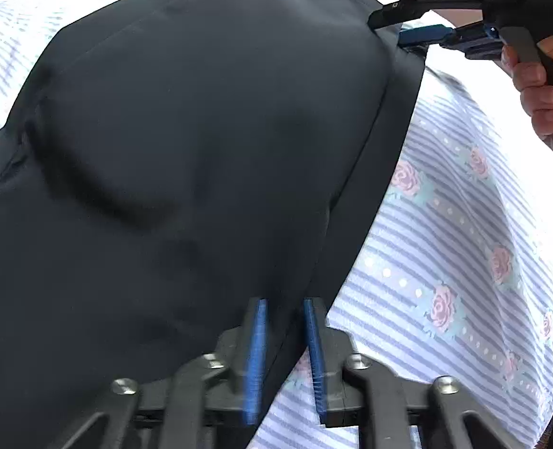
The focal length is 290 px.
**From where the camera is, is point (488, 375) the more distant one compared to point (254, 3)?**
No.

**Work out how far point (404, 8) is from point (488, 375). Answer in millimeters. No need to be exact. Number only.**
251

**Give me the direct distance from point (256, 198) to point (254, 3). Answer in millimeters. No need to be exact. Number only.**
149

**Find the depth of point (232, 124). Answer in millimeters. No need to be exact. Number only.**
135

**Tell me the distance from the viewpoint to point (270, 128). Answer in millimeters. No need to be exact. Number only.**
138

**Range to point (256, 198) (millimeters)? No need to be exact. Number only.**
129

**How far is point (345, 176) from me, looking through this camera (millimeters)? No need to be exact. Number only.**
142

